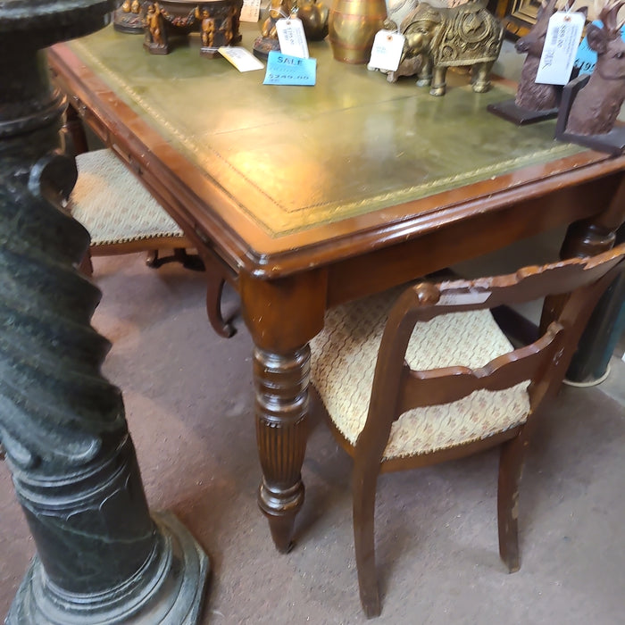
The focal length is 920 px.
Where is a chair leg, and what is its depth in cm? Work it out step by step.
Pixel: (365, 542)
Edges: (363, 476), (369, 617)
Apparent span = sqrt((369 - 363)^2 + (617 - 476)^2) = 141 px
True span: about 28.4 cm
Distance from the camera = focal length * true span / apparent span = 920 * 28.4 / 141 = 185.3 cm
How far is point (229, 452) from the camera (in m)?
2.274
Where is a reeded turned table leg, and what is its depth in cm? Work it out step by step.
Pixel: (282, 436)
Edges: (282, 355), (282, 552)
Apparent span = 552 - 355 = 197 px
True span: about 37.9 cm
Distance from the camera = focal length * true span / apparent span = 920 * 37.9 / 197 = 177.0 cm
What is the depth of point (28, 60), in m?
1.312
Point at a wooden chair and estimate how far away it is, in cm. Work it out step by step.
Pixel: (135, 224)
Edges: (76, 163), (233, 326)
Apparent span = sqrt((233 - 76)^2 + (326 - 163)^2) = 226 px
True span: about 57.2 cm
Distance from the camera = focal length * true span / apparent span = 920 * 57.2 / 226 = 232.8 cm
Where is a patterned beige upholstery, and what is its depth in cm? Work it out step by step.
Pixel: (423, 353)
Edges: (311, 349), (529, 404)
Apparent span = sqrt((529 - 311)^2 + (404 - 349)^2) = 225 px
True span: about 44.7 cm
Distance from the camera = focal length * true span / apparent span = 920 * 44.7 / 225 = 182.8 cm
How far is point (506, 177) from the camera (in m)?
1.728
